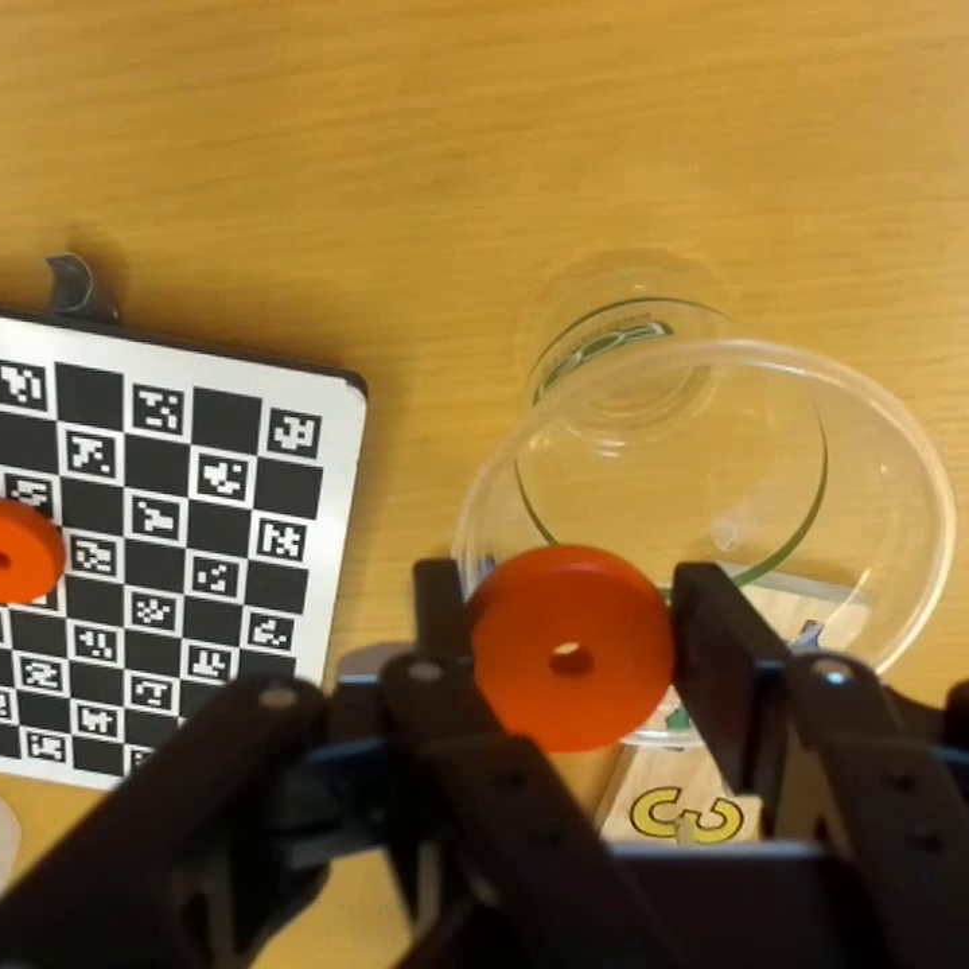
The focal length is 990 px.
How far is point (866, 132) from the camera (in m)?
0.254
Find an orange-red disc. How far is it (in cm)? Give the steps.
Pixel: (571, 607)
Edges: (561, 544), (584, 752)
Apparent size = √((584 − 561)² + (752 − 544)²) = 209 px
Actual size ≈ 3.5 cm
Depth = focal length × actual size ÷ apparent size = 990 × 3.5 ÷ 209 = 16.6 cm
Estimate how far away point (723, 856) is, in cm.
9.6
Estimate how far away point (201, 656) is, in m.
0.344
